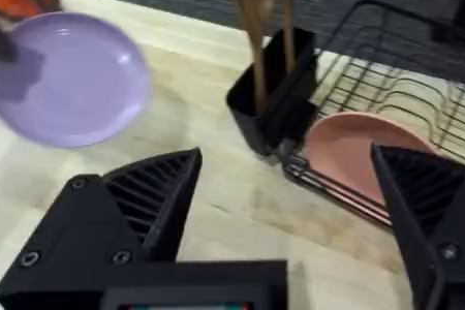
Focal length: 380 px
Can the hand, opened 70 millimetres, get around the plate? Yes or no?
no
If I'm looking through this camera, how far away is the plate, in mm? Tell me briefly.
Maybe 462 millimetres.
